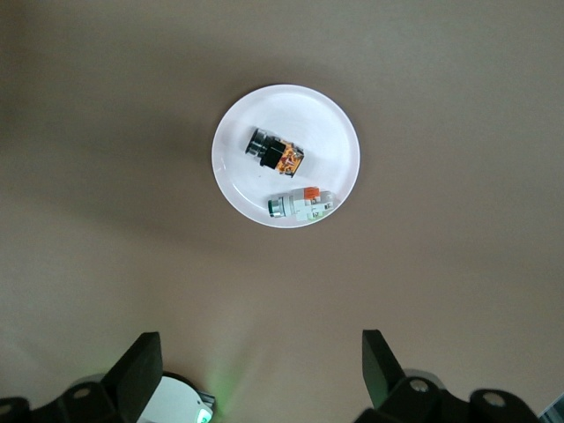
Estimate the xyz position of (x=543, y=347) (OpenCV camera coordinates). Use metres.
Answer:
(0.427, 0.222, 0.556)

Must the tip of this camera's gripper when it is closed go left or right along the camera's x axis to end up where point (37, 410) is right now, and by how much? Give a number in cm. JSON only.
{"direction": "left", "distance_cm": 6.4}

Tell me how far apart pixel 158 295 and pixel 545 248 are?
584 millimetres

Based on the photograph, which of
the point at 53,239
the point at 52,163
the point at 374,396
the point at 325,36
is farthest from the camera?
the point at 53,239

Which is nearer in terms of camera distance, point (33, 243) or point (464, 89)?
point (464, 89)

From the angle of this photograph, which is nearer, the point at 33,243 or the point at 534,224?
the point at 534,224

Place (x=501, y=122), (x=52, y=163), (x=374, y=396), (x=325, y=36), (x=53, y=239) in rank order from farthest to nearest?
(x=53, y=239) > (x=52, y=163) > (x=501, y=122) > (x=325, y=36) > (x=374, y=396)

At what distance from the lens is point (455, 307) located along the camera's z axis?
531 millimetres

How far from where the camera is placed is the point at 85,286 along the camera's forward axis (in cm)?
54.7

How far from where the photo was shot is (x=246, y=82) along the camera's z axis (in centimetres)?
40.4

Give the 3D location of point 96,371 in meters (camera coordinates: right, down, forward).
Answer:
(-0.352, 0.298, 0.634)

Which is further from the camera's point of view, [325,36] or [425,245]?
[425,245]

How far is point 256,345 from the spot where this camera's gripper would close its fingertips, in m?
0.46

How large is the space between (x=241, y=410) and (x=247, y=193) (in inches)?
18.11

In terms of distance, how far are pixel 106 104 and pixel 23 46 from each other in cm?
10.6

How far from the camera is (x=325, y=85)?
40.1 cm

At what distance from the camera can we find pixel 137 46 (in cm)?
39.1

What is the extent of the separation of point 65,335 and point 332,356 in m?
0.47

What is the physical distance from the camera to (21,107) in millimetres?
428

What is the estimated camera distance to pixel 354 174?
0.43 metres

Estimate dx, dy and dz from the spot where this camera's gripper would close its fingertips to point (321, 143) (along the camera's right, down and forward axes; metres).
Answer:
(0.057, -0.146, 0.261)

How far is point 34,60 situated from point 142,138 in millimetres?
147

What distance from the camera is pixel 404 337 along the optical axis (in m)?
0.56

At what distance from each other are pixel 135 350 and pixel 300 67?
0.35m

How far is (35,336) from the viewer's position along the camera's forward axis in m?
0.60

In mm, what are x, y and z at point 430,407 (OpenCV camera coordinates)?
(41, 54, 94)

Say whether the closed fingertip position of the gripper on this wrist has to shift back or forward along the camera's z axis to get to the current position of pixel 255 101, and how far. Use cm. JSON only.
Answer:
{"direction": "forward", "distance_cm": 24.0}
